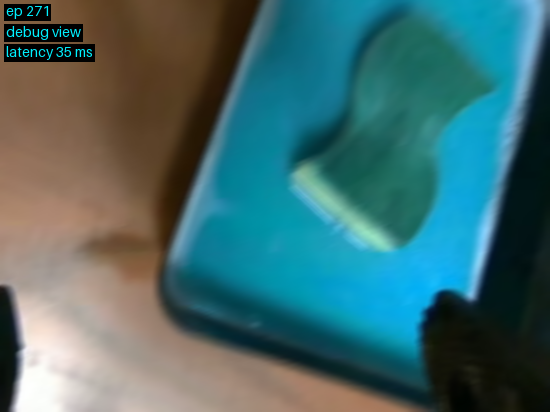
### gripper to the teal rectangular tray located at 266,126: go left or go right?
Right.

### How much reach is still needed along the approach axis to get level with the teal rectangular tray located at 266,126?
Around 8.0 in.

